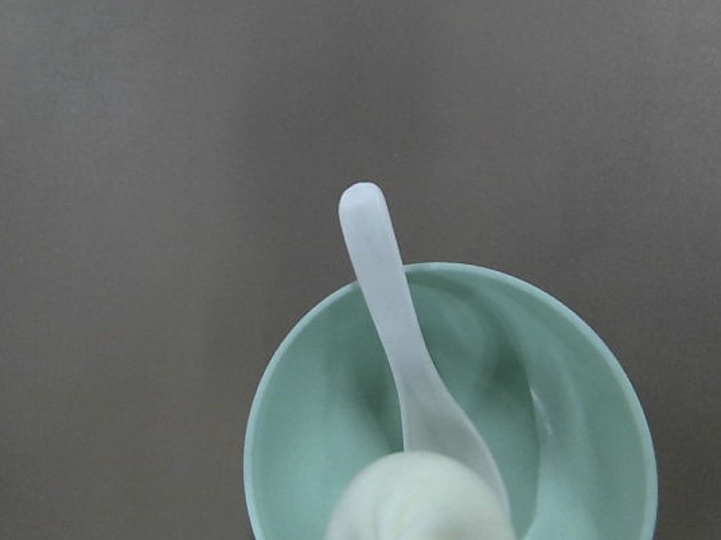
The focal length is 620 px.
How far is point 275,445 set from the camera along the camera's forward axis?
0.22 meters

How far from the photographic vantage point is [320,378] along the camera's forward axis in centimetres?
23.9

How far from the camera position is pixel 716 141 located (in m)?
0.25

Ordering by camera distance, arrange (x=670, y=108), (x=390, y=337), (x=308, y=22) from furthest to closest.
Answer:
1. (x=308, y=22)
2. (x=670, y=108)
3. (x=390, y=337)

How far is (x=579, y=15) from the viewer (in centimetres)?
28.2

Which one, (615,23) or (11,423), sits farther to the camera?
(11,423)

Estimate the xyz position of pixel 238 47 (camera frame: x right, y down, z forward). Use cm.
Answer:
(-6.5, -11.9, 33.4)

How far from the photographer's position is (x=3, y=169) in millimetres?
368

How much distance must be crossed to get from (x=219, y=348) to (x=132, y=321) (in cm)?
5.4

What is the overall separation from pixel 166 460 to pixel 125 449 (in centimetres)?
2.4

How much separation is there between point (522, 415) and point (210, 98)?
0.23 metres

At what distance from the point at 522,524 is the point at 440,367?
0.214 feet

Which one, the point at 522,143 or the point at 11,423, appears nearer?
the point at 522,143

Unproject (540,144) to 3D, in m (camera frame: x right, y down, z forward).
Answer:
(0.078, -0.055, 0.275)

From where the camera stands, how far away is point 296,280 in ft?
0.97

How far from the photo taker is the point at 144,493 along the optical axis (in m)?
0.30

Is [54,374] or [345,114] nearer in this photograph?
[345,114]

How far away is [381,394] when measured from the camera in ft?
0.83

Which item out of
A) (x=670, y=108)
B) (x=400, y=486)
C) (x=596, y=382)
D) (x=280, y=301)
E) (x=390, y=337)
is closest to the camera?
(x=400, y=486)

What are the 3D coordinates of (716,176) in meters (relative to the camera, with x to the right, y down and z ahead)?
(0.141, -0.037, 0.250)

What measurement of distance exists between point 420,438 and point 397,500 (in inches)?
2.24

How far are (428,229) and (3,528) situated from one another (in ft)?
0.88

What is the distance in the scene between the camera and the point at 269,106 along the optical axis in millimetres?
321
